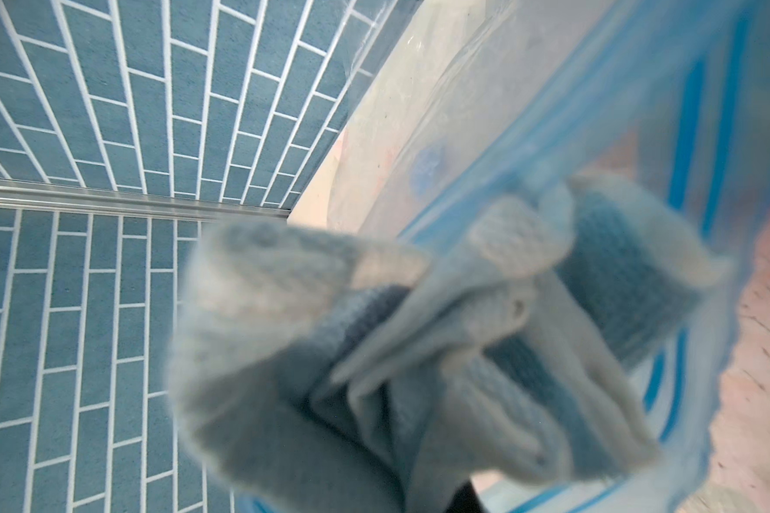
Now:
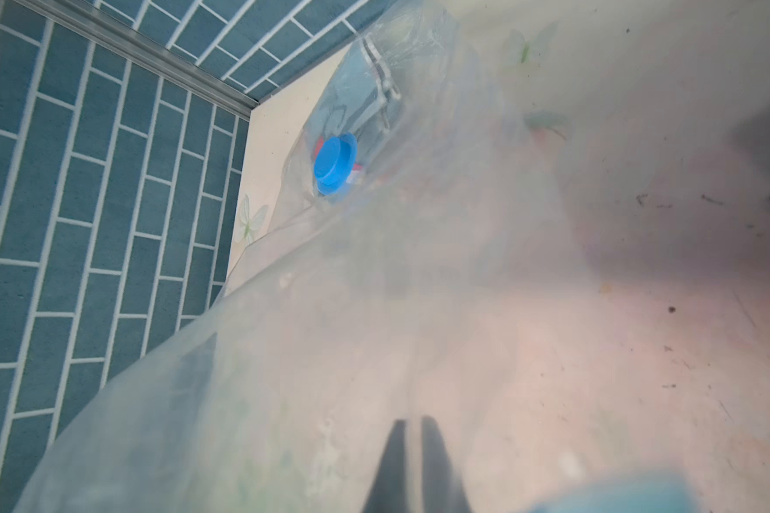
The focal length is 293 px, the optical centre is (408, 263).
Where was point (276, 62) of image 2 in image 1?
[292, 177]
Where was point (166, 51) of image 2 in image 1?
[221, 204]
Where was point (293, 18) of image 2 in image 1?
[291, 143]
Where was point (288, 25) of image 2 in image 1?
[290, 150]
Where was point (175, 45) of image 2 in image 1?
[224, 197]
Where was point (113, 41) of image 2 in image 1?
[188, 214]
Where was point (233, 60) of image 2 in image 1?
[264, 190]
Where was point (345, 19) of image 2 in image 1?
[327, 126]
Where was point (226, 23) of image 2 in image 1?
[250, 168]
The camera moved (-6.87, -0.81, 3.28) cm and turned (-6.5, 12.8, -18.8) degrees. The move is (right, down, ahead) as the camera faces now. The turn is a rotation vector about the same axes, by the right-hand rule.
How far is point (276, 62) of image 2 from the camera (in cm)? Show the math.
Same point in image 1: (292, 177)
Lens distortion: small, but non-square pixels can throw off triangulation
Estimated depth ~ 48.4 cm
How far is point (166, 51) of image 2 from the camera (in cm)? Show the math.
Same point in image 1: (221, 204)
Lens distortion: small, but non-square pixels can throw off triangulation
Estimated depth ~ 48.4 cm
